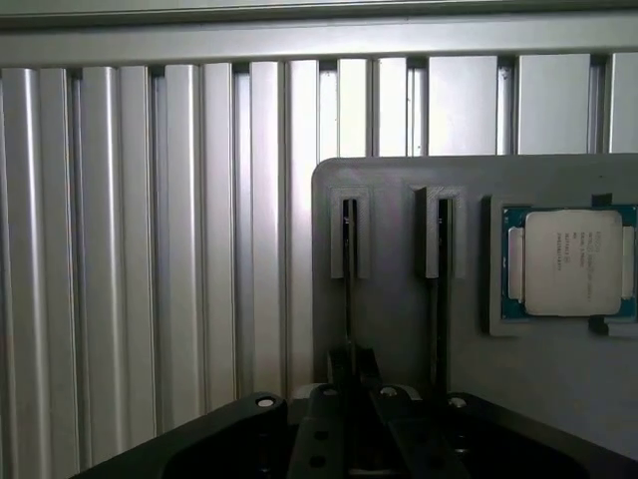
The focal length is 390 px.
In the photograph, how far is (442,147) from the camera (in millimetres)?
175

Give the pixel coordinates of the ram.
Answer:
(349,299)

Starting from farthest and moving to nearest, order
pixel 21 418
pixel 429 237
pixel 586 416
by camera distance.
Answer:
pixel 21 418, pixel 586 416, pixel 429 237

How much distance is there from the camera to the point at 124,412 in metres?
0.19

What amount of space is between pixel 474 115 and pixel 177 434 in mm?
166

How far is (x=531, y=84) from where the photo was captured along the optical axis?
0.17 metres

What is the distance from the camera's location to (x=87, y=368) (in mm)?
191

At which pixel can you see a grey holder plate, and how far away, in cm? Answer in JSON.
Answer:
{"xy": [469, 360], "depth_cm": 17.3}

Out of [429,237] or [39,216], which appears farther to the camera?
[39,216]

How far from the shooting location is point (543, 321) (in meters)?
0.17

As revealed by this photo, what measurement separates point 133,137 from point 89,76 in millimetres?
36

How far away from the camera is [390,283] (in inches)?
6.82

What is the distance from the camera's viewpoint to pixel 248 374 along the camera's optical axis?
187 millimetres

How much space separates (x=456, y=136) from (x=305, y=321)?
10.8cm

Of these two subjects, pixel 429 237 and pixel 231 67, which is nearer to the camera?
pixel 429 237

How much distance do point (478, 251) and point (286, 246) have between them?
8.5 centimetres

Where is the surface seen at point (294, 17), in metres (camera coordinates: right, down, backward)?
(-0.011, -0.104, -0.180)

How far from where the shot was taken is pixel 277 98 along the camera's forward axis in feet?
0.59

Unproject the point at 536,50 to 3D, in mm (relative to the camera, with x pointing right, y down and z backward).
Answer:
(96, -85, -171)

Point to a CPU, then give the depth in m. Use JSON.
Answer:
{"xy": [574, 261], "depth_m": 0.155}
